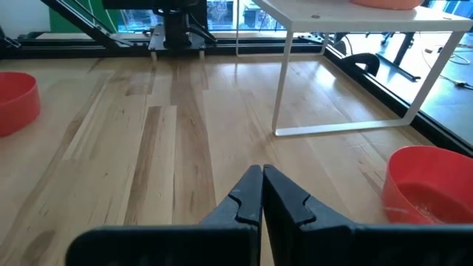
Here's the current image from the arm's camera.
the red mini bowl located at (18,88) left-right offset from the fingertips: Left 35.3 centimeters.
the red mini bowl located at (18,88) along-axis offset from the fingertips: 27.2 centimeters.
